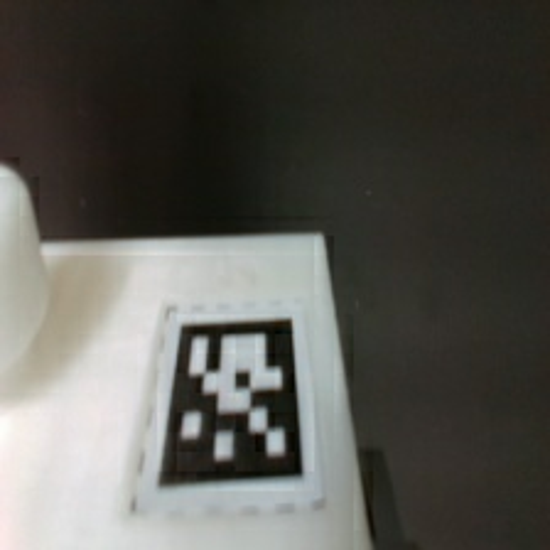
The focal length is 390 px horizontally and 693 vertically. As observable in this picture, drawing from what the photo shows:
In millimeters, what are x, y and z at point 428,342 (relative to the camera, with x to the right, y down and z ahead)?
(63, 17, 163)

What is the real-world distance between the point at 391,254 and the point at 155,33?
94 mm

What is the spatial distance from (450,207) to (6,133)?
0.154 m

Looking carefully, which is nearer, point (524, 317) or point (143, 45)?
point (143, 45)

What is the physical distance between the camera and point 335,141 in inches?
5.28

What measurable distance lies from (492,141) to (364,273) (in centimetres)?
5.2

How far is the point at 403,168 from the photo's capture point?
13.9 cm

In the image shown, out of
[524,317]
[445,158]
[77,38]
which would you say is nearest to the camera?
[77,38]

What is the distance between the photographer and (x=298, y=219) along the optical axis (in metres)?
0.142

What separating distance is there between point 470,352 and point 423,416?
0.083 ft

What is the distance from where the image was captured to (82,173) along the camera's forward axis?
0.131 m

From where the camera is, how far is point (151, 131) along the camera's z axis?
0.422ft

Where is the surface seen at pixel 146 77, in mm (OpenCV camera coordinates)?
(-42, -34, 123)

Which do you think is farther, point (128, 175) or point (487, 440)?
point (487, 440)

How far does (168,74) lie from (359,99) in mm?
63

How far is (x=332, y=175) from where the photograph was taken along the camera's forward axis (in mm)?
138

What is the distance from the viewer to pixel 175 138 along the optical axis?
13.0 cm

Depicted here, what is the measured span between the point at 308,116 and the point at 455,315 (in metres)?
0.080

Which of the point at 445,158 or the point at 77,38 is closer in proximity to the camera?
the point at 77,38

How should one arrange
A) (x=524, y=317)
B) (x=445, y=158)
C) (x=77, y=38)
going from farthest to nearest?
(x=524, y=317)
(x=445, y=158)
(x=77, y=38)

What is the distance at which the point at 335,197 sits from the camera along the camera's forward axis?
0.460 feet

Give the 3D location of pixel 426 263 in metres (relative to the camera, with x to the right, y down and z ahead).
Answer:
(0.057, -0.001, 0.151)

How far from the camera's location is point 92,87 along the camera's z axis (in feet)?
0.404
